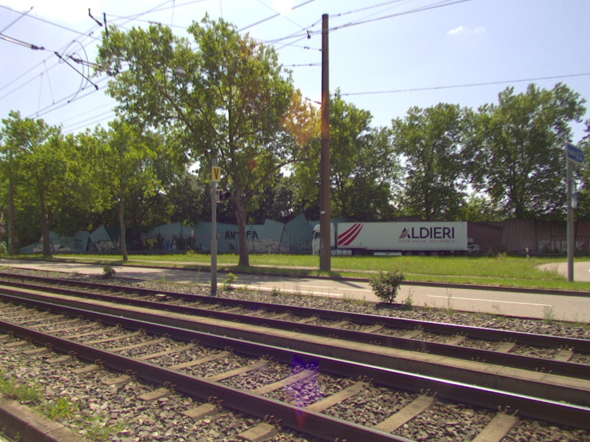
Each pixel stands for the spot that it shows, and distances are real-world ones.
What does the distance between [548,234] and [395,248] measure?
56.0 ft

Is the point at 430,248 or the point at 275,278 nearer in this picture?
the point at 275,278

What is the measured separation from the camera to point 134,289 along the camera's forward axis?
13874 millimetres

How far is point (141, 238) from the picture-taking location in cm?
6393

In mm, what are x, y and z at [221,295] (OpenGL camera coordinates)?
(-1972, -1929, -12190)

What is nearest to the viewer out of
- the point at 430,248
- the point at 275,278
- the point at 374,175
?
the point at 275,278

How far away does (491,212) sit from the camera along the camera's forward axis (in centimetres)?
5761

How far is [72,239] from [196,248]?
22926 mm

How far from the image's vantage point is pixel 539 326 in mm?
7881

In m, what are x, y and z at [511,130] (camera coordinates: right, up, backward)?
(23.15, 9.50, -52.90)

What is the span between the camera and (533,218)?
57.7 meters

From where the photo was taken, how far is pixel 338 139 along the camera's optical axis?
90.2ft

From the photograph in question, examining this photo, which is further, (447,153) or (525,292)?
(447,153)

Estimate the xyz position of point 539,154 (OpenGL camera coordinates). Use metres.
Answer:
(25.86, 6.87, -52.57)

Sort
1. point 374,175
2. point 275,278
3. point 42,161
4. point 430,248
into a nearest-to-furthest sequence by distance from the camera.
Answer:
point 275,278 → point 42,161 → point 430,248 → point 374,175

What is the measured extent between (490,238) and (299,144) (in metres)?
37.0

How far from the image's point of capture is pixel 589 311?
1067cm

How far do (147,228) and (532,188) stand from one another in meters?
47.7

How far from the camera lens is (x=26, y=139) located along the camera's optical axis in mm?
37733

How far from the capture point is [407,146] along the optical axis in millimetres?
54966

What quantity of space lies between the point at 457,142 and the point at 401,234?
480 inches

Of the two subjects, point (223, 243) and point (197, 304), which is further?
point (223, 243)

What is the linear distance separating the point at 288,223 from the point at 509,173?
26678 millimetres
